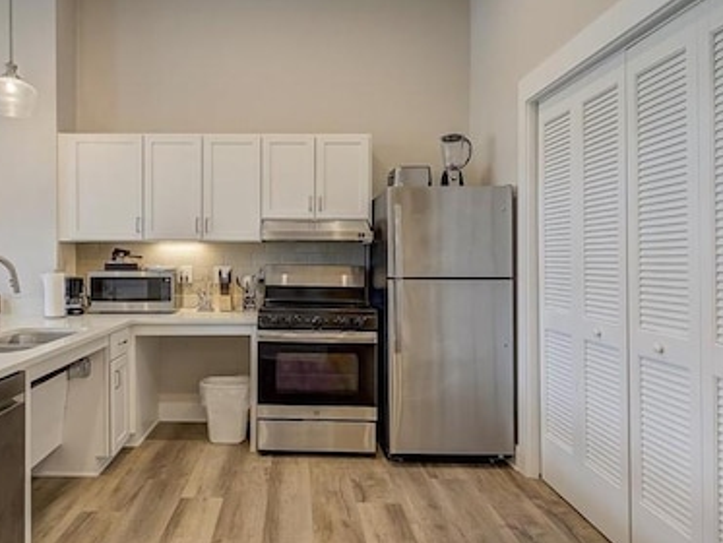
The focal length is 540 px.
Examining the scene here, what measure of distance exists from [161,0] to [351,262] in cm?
241

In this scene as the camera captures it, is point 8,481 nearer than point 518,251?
Yes

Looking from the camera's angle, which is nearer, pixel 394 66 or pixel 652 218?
pixel 652 218

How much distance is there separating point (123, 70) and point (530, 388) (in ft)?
11.4

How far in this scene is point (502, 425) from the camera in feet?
11.0

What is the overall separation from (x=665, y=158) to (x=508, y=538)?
1.64 metres

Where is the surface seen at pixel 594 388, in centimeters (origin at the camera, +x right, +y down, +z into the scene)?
(99, 52, 263)

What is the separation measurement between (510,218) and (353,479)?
1731mm

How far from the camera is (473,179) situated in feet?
13.1

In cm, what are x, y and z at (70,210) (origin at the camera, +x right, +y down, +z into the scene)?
(-201, -42, 344)

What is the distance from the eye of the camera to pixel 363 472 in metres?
3.13

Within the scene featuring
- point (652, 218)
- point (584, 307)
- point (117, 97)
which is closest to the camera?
point (652, 218)

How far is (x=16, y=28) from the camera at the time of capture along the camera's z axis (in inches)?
129

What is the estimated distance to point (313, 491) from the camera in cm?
281

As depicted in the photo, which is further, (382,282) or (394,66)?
(394,66)

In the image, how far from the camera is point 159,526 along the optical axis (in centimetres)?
230

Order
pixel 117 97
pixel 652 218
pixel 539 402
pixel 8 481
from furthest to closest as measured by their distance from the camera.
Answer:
1. pixel 117 97
2. pixel 539 402
3. pixel 652 218
4. pixel 8 481

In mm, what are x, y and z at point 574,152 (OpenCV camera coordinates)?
(969, -565, 2773)

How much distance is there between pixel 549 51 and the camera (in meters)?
2.95

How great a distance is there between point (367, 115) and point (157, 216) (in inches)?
67.7

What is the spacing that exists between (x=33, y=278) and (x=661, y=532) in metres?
3.61

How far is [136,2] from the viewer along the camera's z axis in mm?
3773

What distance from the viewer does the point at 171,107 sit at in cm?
385
